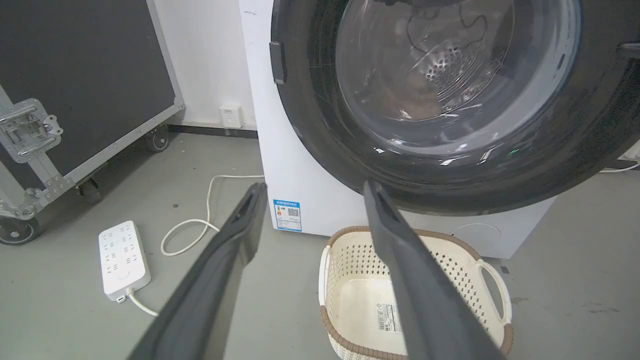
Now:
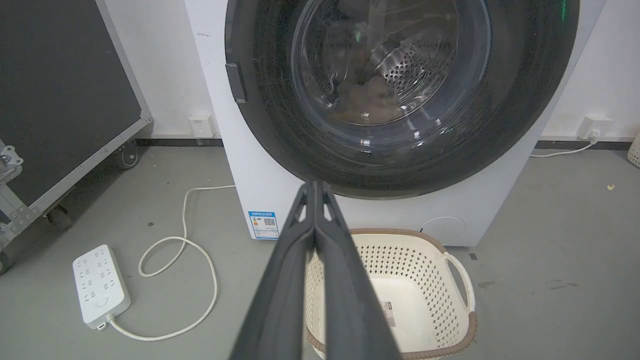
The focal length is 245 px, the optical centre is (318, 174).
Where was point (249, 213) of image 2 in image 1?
[274, 201]
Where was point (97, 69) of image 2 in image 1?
[138, 52]
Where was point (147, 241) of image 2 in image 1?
[171, 221]
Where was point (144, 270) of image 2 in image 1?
[166, 249]
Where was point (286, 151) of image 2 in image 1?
[320, 139]
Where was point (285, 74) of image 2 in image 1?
[328, 58]
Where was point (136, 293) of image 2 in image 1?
[156, 270]
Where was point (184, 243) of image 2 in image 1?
[206, 226]
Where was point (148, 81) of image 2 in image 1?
[184, 68]
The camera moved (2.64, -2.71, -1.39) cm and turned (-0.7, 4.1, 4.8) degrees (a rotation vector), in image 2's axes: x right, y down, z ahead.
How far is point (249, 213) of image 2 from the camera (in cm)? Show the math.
Same point in image 1: (274, 201)
Lens distortion: small
With the camera's turn undone = (274, 201) rotated by (0.7, -4.1, -4.8) degrees = (258, 203)
Disparity in y = 203 - 213 = -10 px
Pixels from centre = 203 - 174 = 29 px
Depth = (focal length * move down - pixels from centre * move ahead) / disparity = (245 * (-2.71) - 29 * (-1.39)) / (-10) = (-663.95 - (-40.31)) / (-10) = -623.64 / (-10) = 62.4 cm
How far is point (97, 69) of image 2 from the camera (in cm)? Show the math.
Same point in image 1: (138, 52)
Lens distortion: too large to triangulate
Depth by eye ~ 83.6 cm
